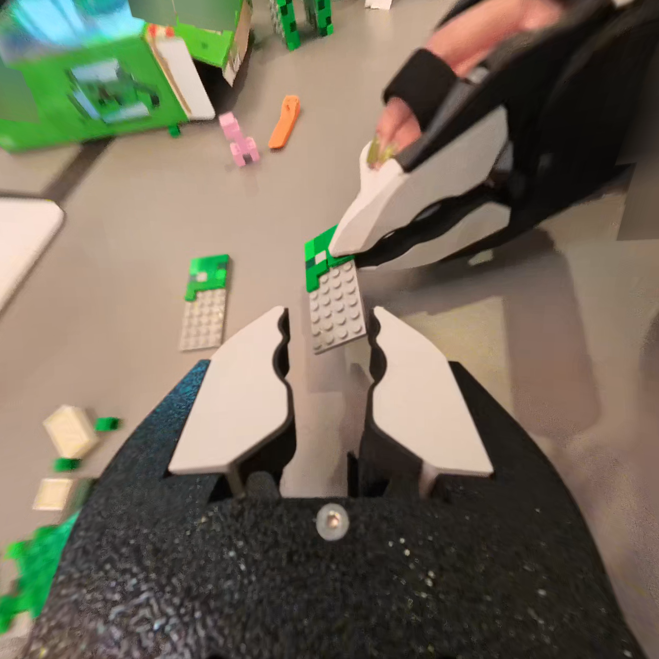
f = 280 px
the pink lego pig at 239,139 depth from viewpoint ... 261 mm.
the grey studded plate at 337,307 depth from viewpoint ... 147 mm.
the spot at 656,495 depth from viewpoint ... 131 mm.
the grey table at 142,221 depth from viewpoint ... 272 mm.
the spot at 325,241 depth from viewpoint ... 171 mm.
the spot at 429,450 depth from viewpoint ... 66 mm.
